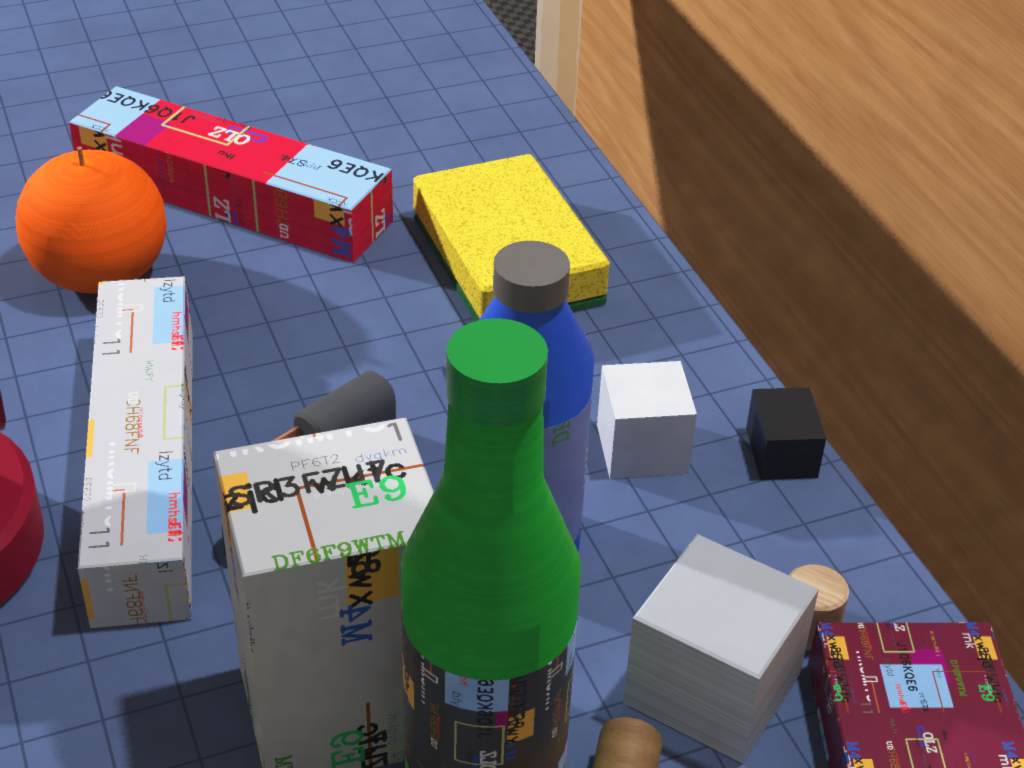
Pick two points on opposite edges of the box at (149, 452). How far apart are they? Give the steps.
Physical size ≈ 4.6 cm
Edge pixels: (86, 452), (191, 452)
Apparent size = 191 - 86 = 105 px
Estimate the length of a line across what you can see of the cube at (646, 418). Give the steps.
Physical size ≈ 5.4 cm
Edge pixels: (643, 363), (650, 475)
Apparent size = √((650 - 643)² + (475 - 363)²) = 112 px
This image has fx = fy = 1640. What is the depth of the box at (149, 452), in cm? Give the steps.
Depth = focal length · physical size / apparent size = 1640 · 4.6 / 105 = 71.8 cm
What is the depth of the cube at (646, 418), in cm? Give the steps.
Depth = focal length · physical size / apparent size = 1640 · 5.4 / 112 = 79.1 cm
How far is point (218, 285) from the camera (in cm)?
88.2
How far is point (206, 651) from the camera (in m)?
0.692
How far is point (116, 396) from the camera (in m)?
0.754
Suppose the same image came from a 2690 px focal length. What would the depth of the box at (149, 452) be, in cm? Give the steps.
Depth = focal length · physical size / apparent size = 2690 · 4.6 / 105 = 117.8 cm
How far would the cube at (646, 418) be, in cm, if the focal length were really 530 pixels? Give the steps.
Depth = focal length · physical size / apparent size = 530 · 5.4 / 112 = 25.6 cm
